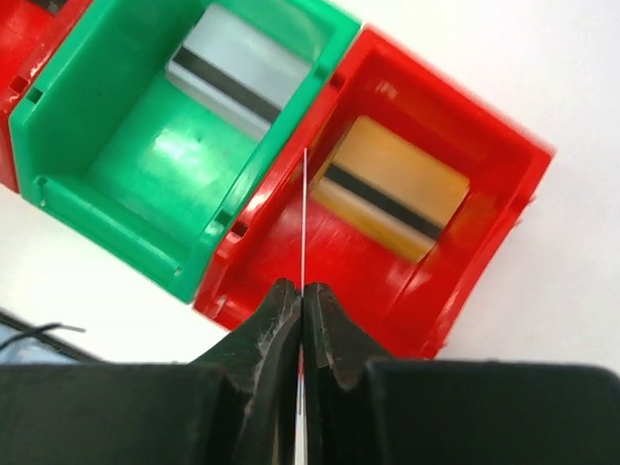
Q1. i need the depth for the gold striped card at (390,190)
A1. Looks like 28.2 centimeters.

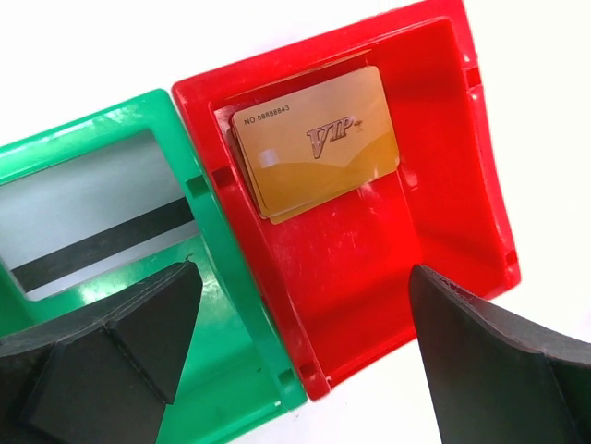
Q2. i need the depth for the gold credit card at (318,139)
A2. Looks like 21.9 centimeters.

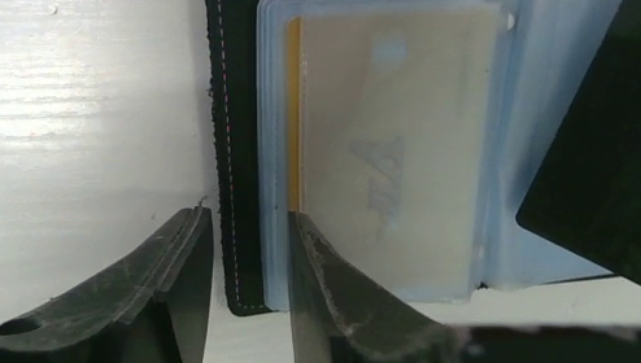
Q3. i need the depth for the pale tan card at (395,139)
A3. Looks like 15.8 centimeters.

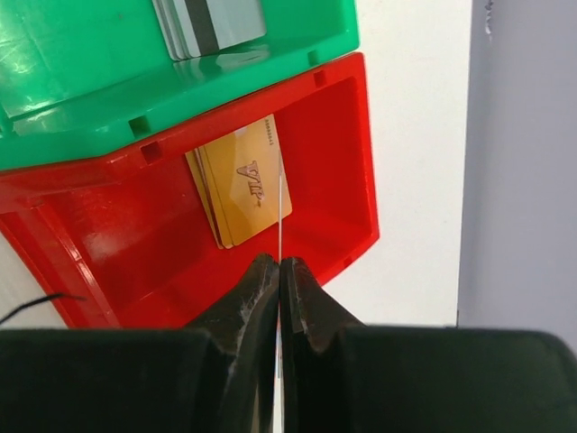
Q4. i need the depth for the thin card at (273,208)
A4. Looks like 27.4 centimeters.

